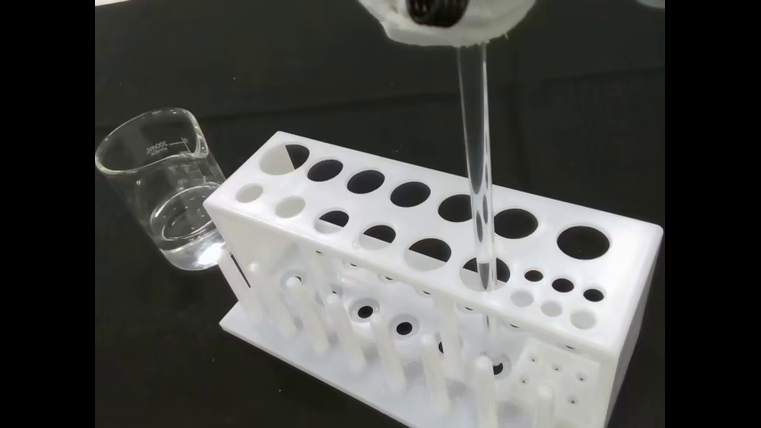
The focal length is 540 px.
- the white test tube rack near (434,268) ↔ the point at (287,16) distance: 53.3 cm
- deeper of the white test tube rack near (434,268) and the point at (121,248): the point at (121,248)
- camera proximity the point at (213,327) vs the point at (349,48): the point at (213,327)
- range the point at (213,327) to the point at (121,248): 12.8 cm
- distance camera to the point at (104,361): 36.0 cm
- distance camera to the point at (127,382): 34.5 cm
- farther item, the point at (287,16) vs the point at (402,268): the point at (287,16)
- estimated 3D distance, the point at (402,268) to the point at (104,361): 23.3 cm
